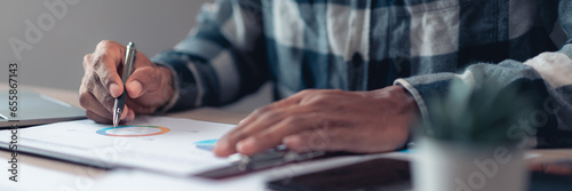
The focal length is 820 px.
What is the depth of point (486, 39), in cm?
113.7
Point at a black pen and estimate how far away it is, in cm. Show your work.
Location: (124, 78)
Endpoints: (113, 127), (132, 42)
Span in pixels = √((132 − 113)² + (127 − 42)²) = 87 px
Physical span ≈ 10.5 cm
Depth = focal length × physical span / span in pixels = 820 × 10.5 / 87 = 99.0 cm
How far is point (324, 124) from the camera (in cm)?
73.1
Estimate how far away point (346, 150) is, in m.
0.739
